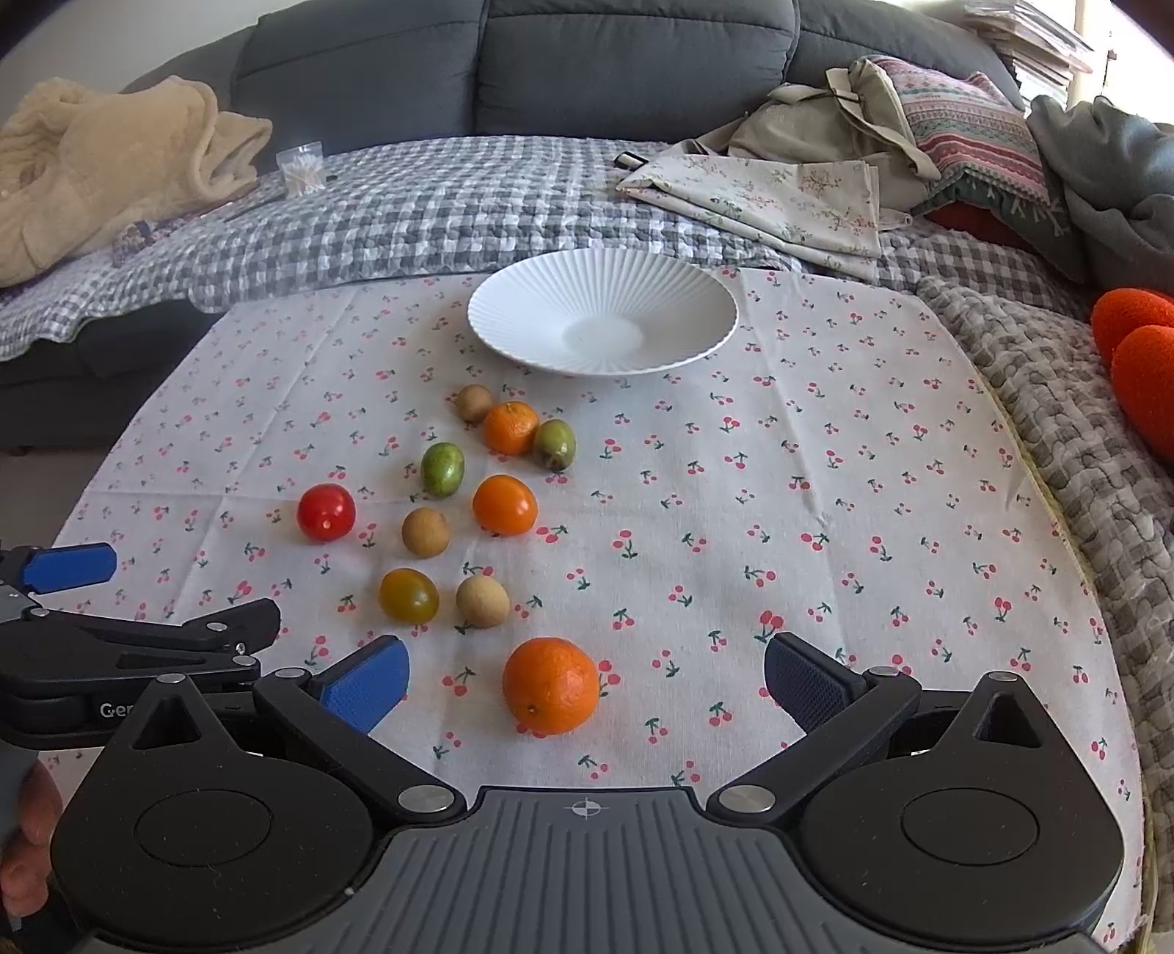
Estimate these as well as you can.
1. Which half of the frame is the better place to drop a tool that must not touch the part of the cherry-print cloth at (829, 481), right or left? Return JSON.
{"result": "left"}
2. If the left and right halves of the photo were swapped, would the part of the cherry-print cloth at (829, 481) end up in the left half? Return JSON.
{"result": "yes"}
